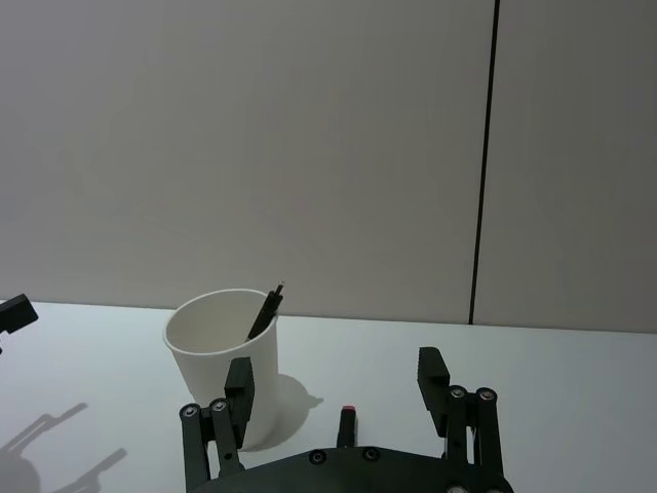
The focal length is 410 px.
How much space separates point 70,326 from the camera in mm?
520

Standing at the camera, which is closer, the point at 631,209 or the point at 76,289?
the point at 631,209

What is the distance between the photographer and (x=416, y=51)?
1.130 ft

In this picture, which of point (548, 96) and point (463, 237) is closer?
point (548, 96)

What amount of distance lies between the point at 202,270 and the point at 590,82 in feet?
1.436

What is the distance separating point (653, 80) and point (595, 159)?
68 millimetres

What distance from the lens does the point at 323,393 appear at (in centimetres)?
38.3

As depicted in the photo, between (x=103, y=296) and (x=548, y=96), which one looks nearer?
(x=548, y=96)

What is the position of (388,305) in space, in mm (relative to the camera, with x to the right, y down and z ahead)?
(72, 67, 463)

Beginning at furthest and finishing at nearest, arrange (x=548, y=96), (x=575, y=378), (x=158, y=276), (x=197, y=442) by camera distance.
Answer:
(x=158, y=276)
(x=575, y=378)
(x=548, y=96)
(x=197, y=442)

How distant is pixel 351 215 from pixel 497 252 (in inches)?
5.98

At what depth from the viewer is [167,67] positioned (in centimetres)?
39.7

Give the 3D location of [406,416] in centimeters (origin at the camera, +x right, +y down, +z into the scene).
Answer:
(7.0, 14.9, 35.4)

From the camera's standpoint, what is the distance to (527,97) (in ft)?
1.117

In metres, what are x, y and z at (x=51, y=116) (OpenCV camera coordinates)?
(-0.306, -0.146, 0.448)

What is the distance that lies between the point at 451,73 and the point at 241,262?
0.981ft

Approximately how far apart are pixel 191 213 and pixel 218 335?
0.580 ft

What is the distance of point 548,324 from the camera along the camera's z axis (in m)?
0.430

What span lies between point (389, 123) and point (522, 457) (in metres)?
0.301

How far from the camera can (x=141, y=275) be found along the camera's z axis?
52.3cm

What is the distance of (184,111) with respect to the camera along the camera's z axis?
413mm

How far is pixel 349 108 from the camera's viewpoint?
14.84 inches

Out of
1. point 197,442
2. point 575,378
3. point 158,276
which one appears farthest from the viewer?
point 158,276
